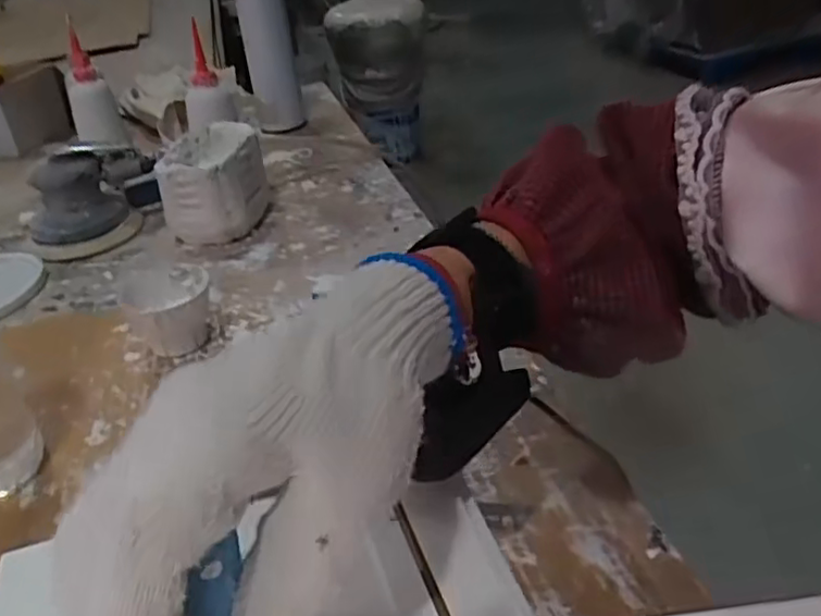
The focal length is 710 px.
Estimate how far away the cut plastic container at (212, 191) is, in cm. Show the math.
Opposite edges: (213, 123), (212, 245)
Physical size ~ 11.8 cm
Size in pixels = sqrt((213 - 212)**2 + (245 - 123)**2) = 122 px
Depth = focal length * physical size / size in pixels = 710 * 11.8 / 122 = 68.7 cm
